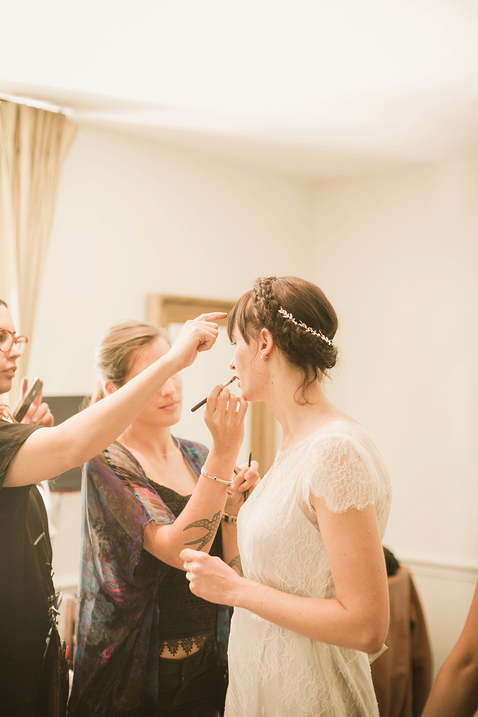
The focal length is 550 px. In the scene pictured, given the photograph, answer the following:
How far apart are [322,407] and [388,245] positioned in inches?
83.5

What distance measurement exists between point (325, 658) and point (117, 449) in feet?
2.24

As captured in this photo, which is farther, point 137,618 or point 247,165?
point 247,165

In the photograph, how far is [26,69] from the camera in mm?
1956

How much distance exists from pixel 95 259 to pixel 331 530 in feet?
6.31

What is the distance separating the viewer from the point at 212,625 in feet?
4.78

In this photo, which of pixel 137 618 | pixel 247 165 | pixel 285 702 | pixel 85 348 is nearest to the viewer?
pixel 285 702

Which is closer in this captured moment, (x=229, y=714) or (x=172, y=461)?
(x=229, y=714)

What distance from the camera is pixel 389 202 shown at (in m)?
3.03

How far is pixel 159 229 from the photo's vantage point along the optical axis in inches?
106

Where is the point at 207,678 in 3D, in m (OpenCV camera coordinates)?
(-0.08, 0.83, 1.43)

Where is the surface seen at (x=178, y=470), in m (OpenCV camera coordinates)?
(-0.17, 0.32, 1.56)

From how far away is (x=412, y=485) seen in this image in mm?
2920

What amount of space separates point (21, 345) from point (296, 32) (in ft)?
4.19

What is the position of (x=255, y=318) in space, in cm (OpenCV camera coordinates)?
(4, -9, 120)

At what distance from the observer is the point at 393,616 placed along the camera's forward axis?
92.2 inches

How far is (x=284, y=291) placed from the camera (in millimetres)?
1175

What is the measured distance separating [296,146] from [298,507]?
212 cm

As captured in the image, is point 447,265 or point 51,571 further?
point 447,265

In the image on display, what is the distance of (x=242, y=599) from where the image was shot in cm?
102

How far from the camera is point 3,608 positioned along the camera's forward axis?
1.26 meters

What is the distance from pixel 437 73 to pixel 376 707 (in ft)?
6.53

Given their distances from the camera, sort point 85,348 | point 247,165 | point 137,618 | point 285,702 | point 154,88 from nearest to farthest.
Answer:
point 285,702 < point 137,618 < point 154,88 < point 85,348 < point 247,165
